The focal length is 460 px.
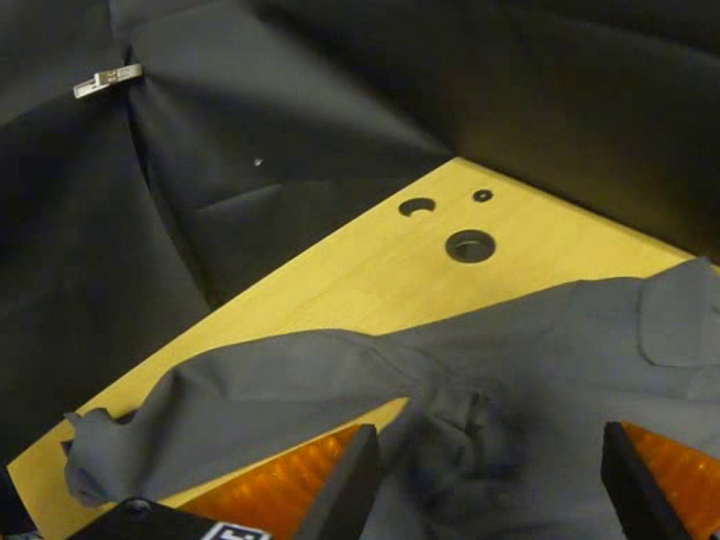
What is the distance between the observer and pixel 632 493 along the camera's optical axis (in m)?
0.091

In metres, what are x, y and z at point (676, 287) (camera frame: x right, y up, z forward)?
(0.290, -0.023, 0.340)

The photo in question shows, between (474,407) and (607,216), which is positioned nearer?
(474,407)

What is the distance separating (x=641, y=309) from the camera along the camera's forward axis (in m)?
0.341

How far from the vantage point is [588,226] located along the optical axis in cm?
44.2

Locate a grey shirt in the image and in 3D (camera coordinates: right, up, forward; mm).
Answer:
(573, 401), at (155, -117, 298)

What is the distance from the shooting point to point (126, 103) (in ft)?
2.144

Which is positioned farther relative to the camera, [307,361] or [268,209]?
[268,209]

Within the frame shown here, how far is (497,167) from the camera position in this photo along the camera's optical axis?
0.507 meters

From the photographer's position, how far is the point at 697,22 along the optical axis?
0.175 metres

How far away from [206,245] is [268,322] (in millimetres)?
428

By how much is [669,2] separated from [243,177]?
659 millimetres

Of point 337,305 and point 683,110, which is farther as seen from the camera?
point 337,305

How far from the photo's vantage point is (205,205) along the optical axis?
765 mm

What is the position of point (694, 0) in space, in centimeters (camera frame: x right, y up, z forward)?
(18.4, 18.6, 16.3)

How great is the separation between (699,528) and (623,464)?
1.62 inches

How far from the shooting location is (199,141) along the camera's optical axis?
0.673 m

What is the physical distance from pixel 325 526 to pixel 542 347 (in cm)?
30.0
